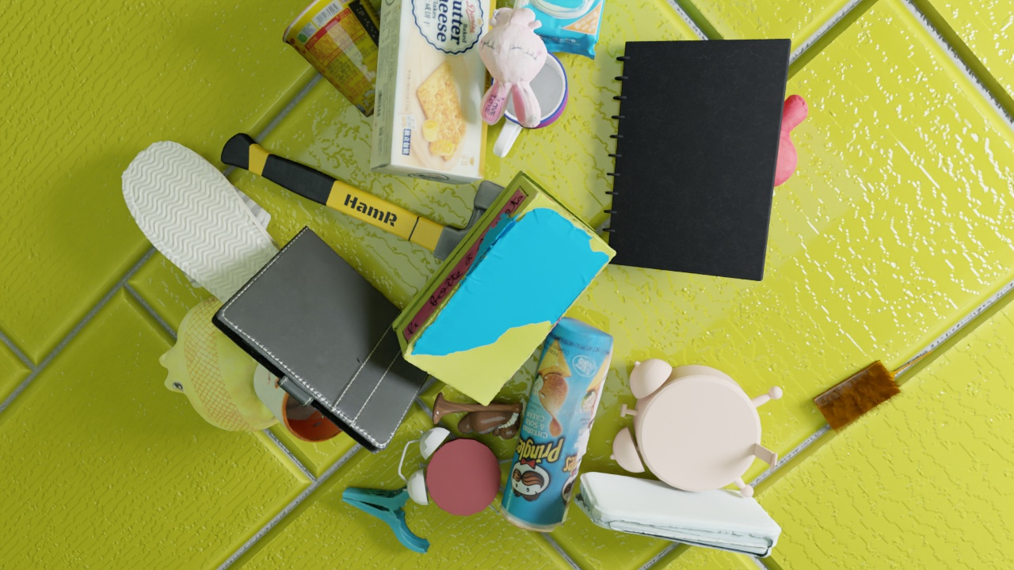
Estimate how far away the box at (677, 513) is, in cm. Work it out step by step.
Edges: (575, 495), (780, 529)
Physical span ≈ 22.2 cm
Span in pixels = √((780 - 575)² + (529 - 495)²) = 208 px
Focal length ≈ 730 px
Depth = focal length · physical span / span in pixels = 730 · 22.2 / 208 = 77.9 cm
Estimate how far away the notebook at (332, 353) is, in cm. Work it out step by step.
Edges: (257, 273), (407, 413)
Physical span ≈ 21.2 cm
Span in pixels = √((407 - 257)² + (413 - 273)²) = 205 px
Depth = focal length · physical span / span in pixels = 730 · 21.2 / 205 = 75.5 cm
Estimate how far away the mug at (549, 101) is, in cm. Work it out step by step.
Edges: (565, 71), (493, 152)
Physical span ≈ 11.1 cm
Span in pixels = √((565 - 493)² + (152 - 71)²) = 108 px
Depth = focal length · physical span / span in pixels = 730 · 11.1 / 108 = 75.0 cm
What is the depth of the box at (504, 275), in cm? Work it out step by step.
Edges: (567, 209), (430, 375)
Physical span ≈ 22.6 cm
Span in pixels = √((567 - 430)² + (375 - 209)²) = 215 px
Depth = focal length · physical span / span in pixels = 730 · 22.6 / 215 = 76.7 cm
